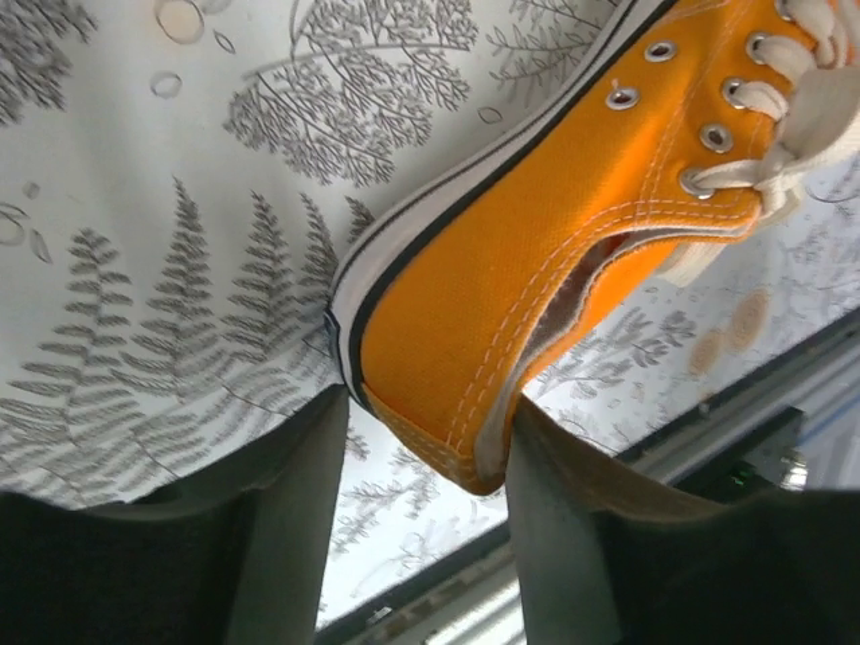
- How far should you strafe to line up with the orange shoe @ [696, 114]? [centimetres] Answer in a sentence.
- The left-right offset of the orange shoe @ [696, 114] with respect to the end effector is 7.2 cm right.
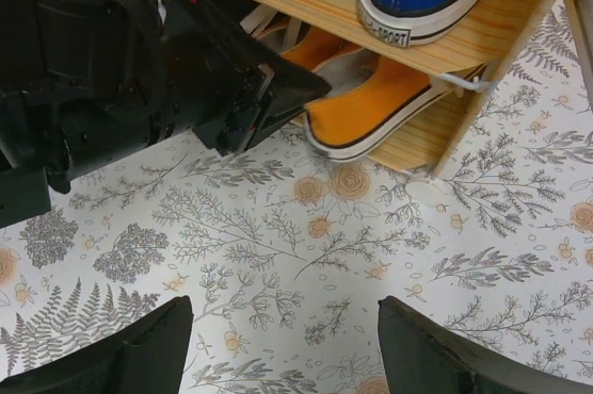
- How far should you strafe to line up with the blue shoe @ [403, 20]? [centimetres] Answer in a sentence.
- The left-right offset of the blue shoe @ [403, 20] with respect to the end effector is 6.6 cm right.
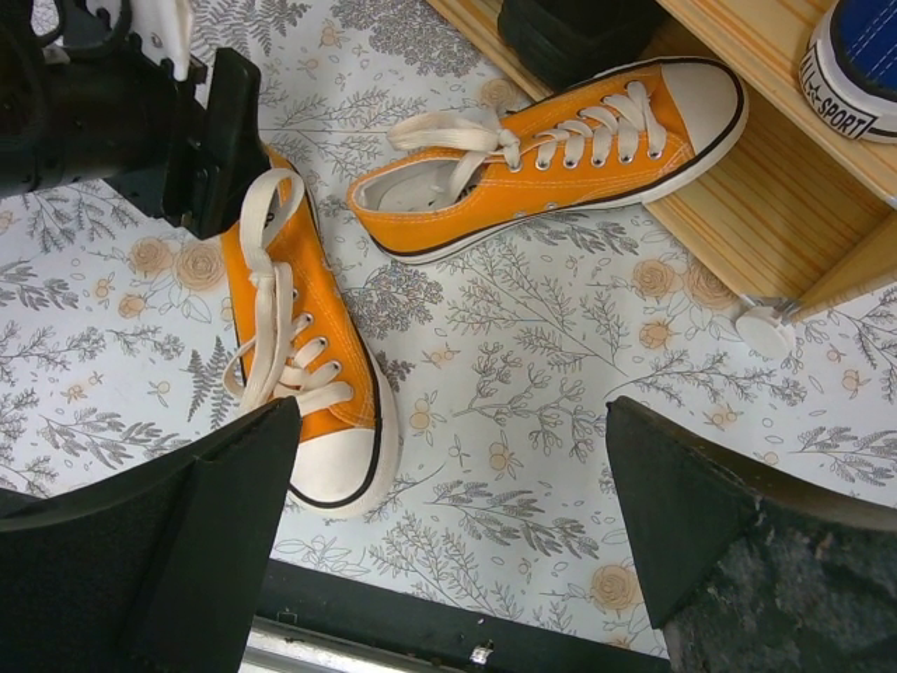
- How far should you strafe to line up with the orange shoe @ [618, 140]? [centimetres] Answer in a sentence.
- The left-right offset of the orange shoe @ [618, 140] with respect to the end effector is 9.6 cm right.
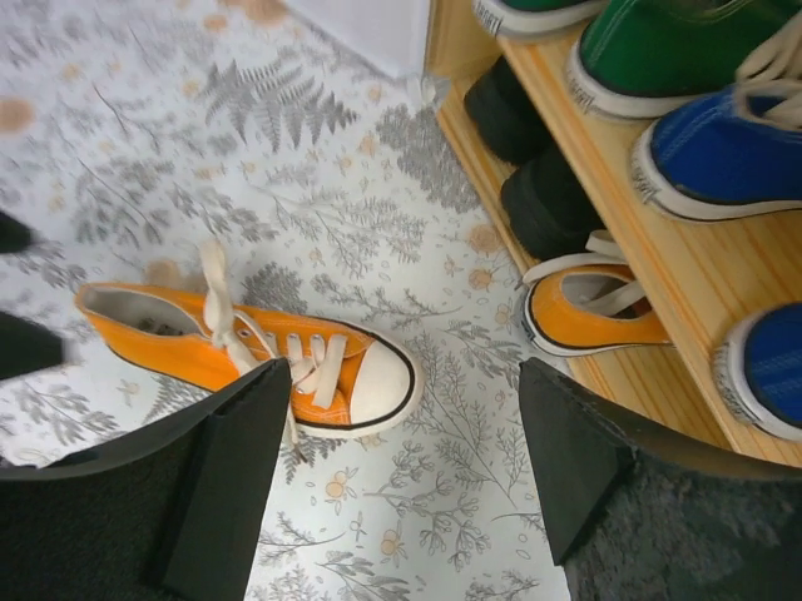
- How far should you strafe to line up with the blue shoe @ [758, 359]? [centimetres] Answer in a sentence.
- The left-right offset of the blue shoe @ [758, 359] with respect to the end effector is 16.6 cm right.
